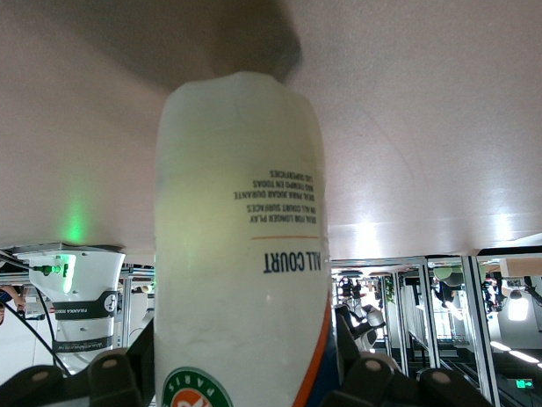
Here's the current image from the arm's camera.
In this photo, does the can @ (242, 250) lie less than 75 millimetres from the point the shot was taken from? (yes/no) Answer: no
Could you figure out which of point (463, 261) and point (72, 61) is farther away? Use a full sentence. Answer: Seen from the camera, of point (463, 261) and point (72, 61) the further one is point (463, 261).
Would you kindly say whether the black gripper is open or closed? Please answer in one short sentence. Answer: The gripper is partly open, with its fingers apart on either side of the white object.
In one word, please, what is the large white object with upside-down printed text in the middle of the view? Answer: Bottle
So how far away from us is point (105, 331) in this picture? Tell me briefly. Answer: Point (105, 331) appears at a camera distance of 715 millimetres.
the depth at point (149, 140)? Tell me briefly. Answer: The range from the camera to point (149, 140) is 224 millimetres.
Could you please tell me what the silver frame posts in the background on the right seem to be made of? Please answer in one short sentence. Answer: They seem to be made of metal.
